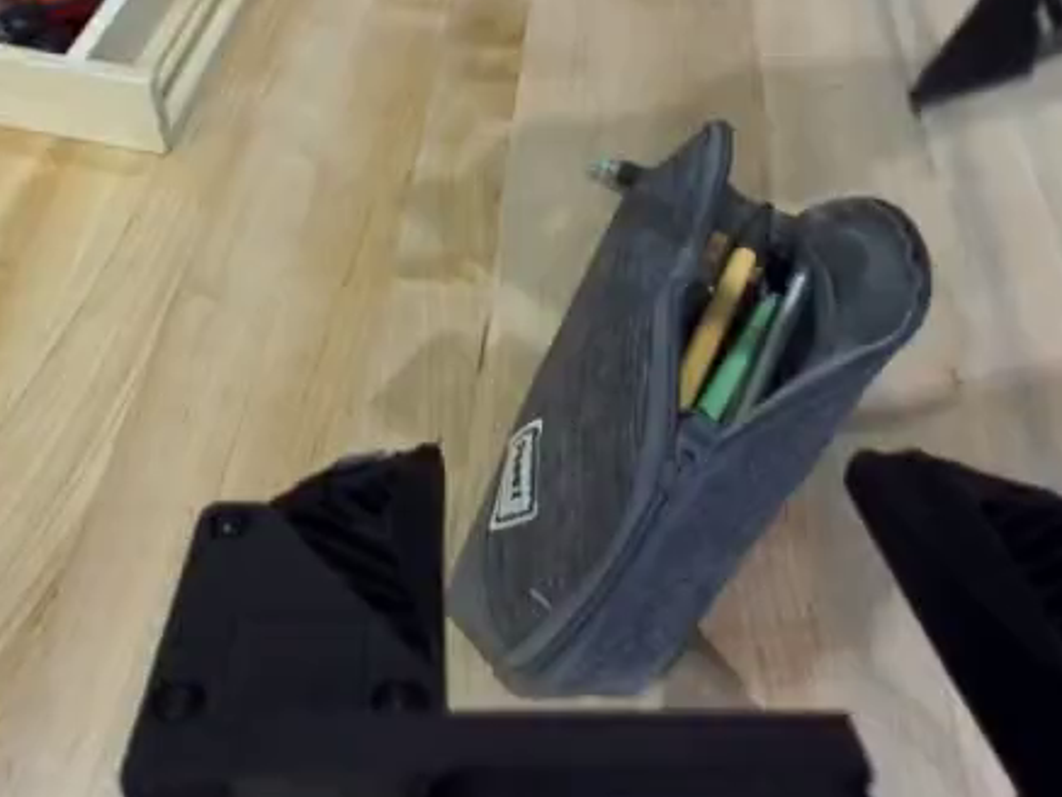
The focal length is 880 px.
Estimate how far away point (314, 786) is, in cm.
9.2
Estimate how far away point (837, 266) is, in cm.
34.2
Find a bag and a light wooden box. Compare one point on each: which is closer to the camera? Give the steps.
Bag: at (640, 489), depth ≈ 25.0 cm
Light wooden box: at (105, 91), depth ≈ 40.8 cm
Depths: 25.0 < 40.8
Closer: bag
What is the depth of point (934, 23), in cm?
54.7
